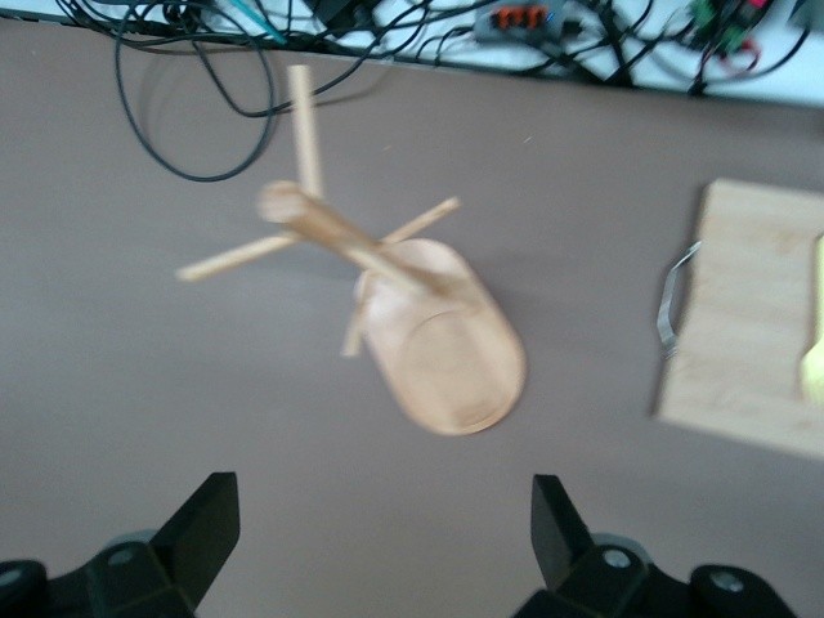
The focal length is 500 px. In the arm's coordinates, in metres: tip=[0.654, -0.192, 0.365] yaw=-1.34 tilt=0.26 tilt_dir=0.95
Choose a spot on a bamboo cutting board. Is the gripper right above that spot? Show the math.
Bamboo cutting board: at (730, 379)
Where the gripper would land: (469, 410)
Error right in the image ≈ 0.248 m
Error up in the image ≈ 0.028 m
Image right, in the arm's axes = (cos(yaw), sin(yaw)) = (cos(-1.34), sin(-1.34)) = (0.229, -0.973)
Image up, in the arm's axes = (-sin(yaw), cos(yaw)) = (0.973, 0.229)
Move = error right × image right + error up × image up = 0.248 × (0.229, -0.973) + 0.028 × (0.973, 0.229) = (0.084, -0.235) m
Target = tip + move = (0.654, -0.192) + (0.084, -0.235) = (0.738, -0.427) m
Distance to move = √(0.084² + (-0.235)²) = 0.250 m
Lined up (within 0.02 m)? 0.250 ≥ 0.02, so no
